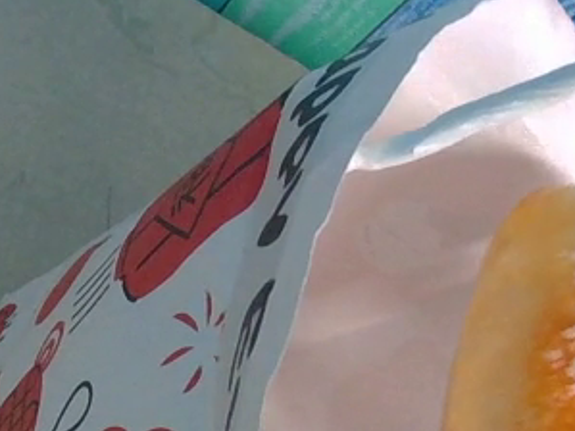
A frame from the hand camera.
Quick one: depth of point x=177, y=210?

164 mm

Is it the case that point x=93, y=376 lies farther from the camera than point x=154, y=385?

yes

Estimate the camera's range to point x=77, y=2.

448 mm

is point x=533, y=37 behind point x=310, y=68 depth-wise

no

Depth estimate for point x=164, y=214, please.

169 mm

